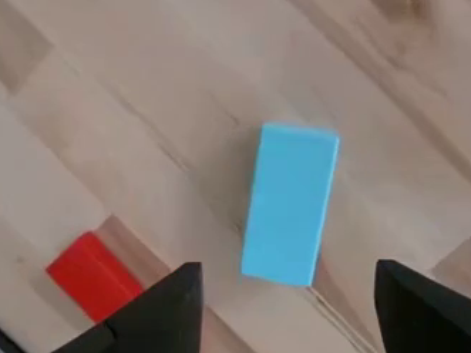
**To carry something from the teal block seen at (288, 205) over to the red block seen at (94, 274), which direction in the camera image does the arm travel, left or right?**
left

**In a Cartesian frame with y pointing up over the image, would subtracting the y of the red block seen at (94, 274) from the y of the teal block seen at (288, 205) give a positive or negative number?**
positive

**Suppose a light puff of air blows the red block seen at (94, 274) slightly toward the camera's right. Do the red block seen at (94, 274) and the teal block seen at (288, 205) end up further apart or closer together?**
closer together

